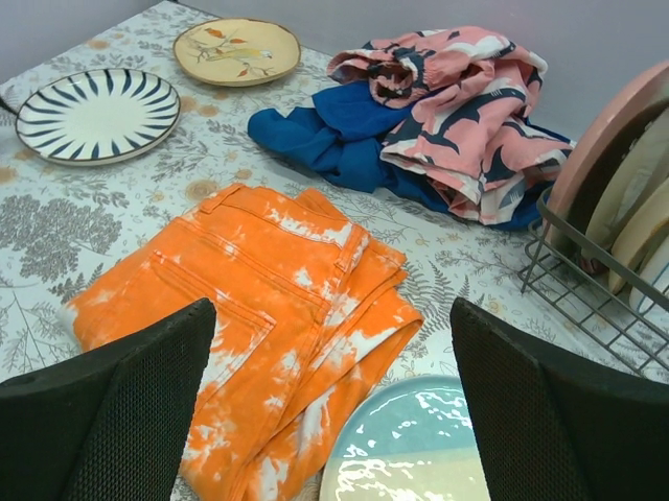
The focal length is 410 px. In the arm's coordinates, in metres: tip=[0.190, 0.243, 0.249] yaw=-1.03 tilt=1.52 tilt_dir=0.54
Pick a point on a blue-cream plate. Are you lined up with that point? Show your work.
Blue-cream plate: at (418, 449)
Going straight down, the gripper lands at: (318, 443)
Gap right in the picture ≈ 0.083 m
Gap up in the picture ≈ 0.002 m
Picture right, in the arm's axes = (cos(yaw), sin(yaw)) = (cos(-1.03), sin(-1.03)) = (0.515, -0.857)
Picture up, in the arm's axes = (-sin(yaw), cos(yaw)) = (0.857, 0.515)
Move = gap right × picture right + gap up × picture up = 0.083 × (0.515, -0.857) + 0.002 × (0.857, 0.515) = (0.044, -0.070) m
Goal = tip + move = (0.190, 0.243) + (0.044, -0.070) = (0.234, 0.173) m
Distance to move = √(0.044² + (-0.070)²) = 0.083 m
Lined up (within 0.02 m)? 0.083 ≥ 0.02, so no
